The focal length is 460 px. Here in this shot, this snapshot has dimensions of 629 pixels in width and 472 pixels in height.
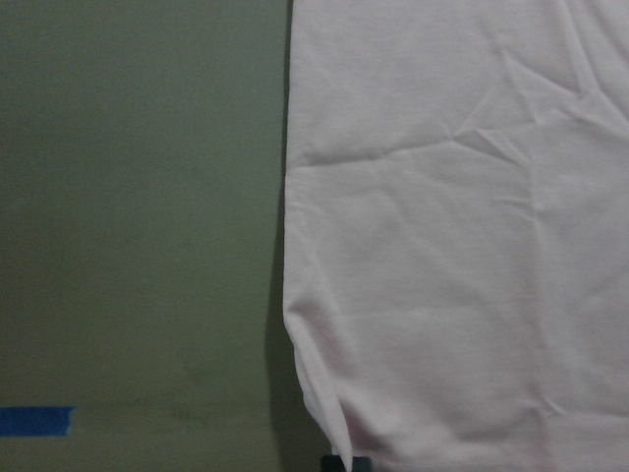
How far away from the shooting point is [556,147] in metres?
0.196

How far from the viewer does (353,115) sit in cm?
18.9

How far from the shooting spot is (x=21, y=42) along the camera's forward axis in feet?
0.587

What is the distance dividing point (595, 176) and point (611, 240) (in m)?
0.028

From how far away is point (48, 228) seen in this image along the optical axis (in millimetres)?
171

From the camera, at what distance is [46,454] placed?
16.1cm

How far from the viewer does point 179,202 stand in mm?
177

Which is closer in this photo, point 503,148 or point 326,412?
point 326,412

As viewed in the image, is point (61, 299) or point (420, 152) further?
point (420, 152)

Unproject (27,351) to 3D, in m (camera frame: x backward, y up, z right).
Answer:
(-0.164, -0.041, -0.104)

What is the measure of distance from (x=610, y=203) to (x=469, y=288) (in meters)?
0.074

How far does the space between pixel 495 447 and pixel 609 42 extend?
0.599ft

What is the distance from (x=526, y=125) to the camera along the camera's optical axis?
7.70 inches

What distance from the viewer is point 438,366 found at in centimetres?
17.8

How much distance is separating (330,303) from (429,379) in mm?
48

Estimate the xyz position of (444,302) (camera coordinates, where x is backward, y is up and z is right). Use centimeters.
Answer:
(-18.2, -2.5, 5.2)

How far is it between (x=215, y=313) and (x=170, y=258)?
2.7 cm

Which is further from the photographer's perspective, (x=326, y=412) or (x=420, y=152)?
(x=420, y=152)

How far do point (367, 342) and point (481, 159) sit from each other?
0.090 meters

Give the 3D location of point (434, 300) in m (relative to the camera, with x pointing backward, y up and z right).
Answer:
(-0.182, -0.025, 0.048)

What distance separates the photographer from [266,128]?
18.5 centimetres
